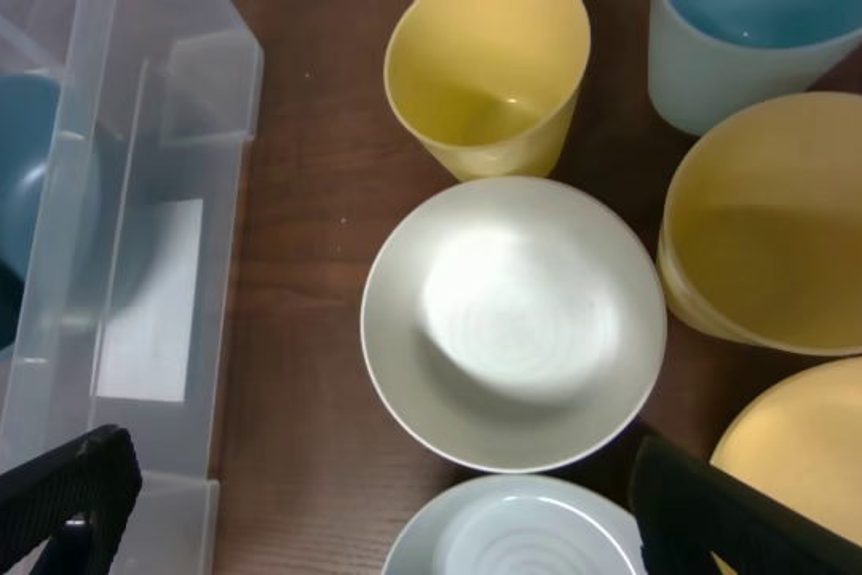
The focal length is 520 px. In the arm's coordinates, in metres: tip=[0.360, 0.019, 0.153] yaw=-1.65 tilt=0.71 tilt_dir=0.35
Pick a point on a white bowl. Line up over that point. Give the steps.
White bowl: at (514, 309)
Going straight down, the gripper lands at: (488, 430)
Error right in the image ≈ 0.012 m
Error up in the image ≈ 0.056 m
Image right, in the arm's axes = (cos(yaw), sin(yaw)) = (cos(-1.65), sin(-1.65)) = (-0.079, -0.997)
Image up, in the arm's axes = (-sin(yaw), cos(yaw)) = (0.997, -0.079)
Move = error right * image right + error up * image up = 0.012 * (-0.079, -0.997) + 0.056 * (0.997, -0.079) = (0.055, -0.016) m
Target = tip + move = (0.360, 0.019) + (0.055, -0.016) = (0.415, 0.003) m
Distance to move = sqrt(0.055^2 + (-0.016)^2) = 0.057 m
Already lined up (within 0.02 m)? 0.057 >= 0.02, so no
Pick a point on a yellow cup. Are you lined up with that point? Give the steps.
Yellow cup: at (486, 56)
Going straight down, the gripper lands at: (488, 430)
Error right in the image ≈ 0.008 m
Error up in the image ≈ 0.168 m
Image right, in the arm's axes = (cos(yaw), sin(yaw)) = (cos(-1.65), sin(-1.65)) = (-0.079, -0.997)
Image up, in the arm's axes = (-sin(yaw), cos(yaw)) = (0.997, -0.079)
Move = error right * image right + error up * image up = 0.008 * (-0.079, -0.997) + 0.168 * (0.997, -0.079) = (0.167, -0.021) m
Target = tip + move = (0.360, 0.019) + (0.167, -0.021) = (0.527, -0.002) m
Distance to move = sqrt(0.167^2 + (-0.021)^2) = 0.168 m
Lined up (within 0.02 m)? 0.168 >= 0.02, so no
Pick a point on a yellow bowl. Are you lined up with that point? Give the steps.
Yellow bowl: at (805, 448)
Going straight down, the gripper lands at: (488, 430)
Error right in the image ≈ 0.120 m
Error up in the image ≈ -0.005 m
Image right, in the arm's axes = (cos(yaw), sin(yaw)) = (cos(-1.65), sin(-1.65)) = (-0.079, -0.997)
Image up, in the arm's axes = (-sin(yaw), cos(yaw)) = (0.997, -0.079)
Move = error right * image right + error up * image up = 0.120 * (-0.079, -0.997) + (-0.005) * (0.997, -0.079) = (-0.014, -0.119) m
Target = tip + move = (0.360, 0.019) + (-0.014, -0.119) = (0.346, -0.100) m
Distance to move = sqrt((-0.014)^2 + (-0.119)^2) = 0.120 m
Lined up (within 0.02 m)? 0.120 >= 0.02, so no
